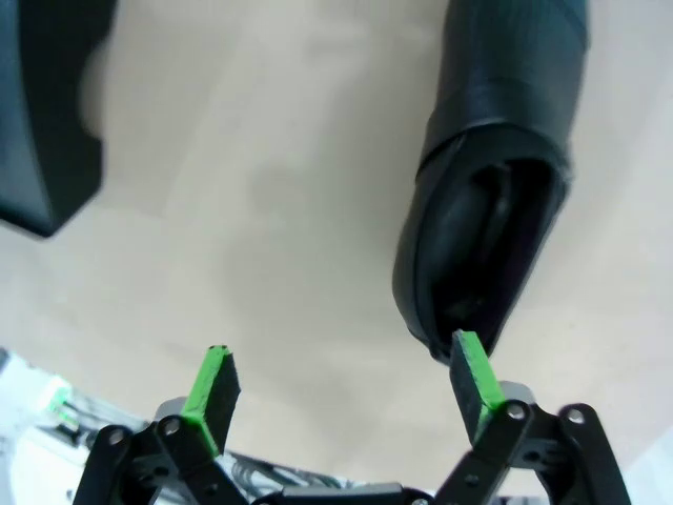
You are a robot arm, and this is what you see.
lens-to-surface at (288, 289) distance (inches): 11.5
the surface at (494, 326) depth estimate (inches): 7.2
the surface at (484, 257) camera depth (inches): 7.2
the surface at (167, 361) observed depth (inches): 13.7
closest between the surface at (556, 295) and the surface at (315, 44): surface at (315, 44)
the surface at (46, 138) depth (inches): 7.3
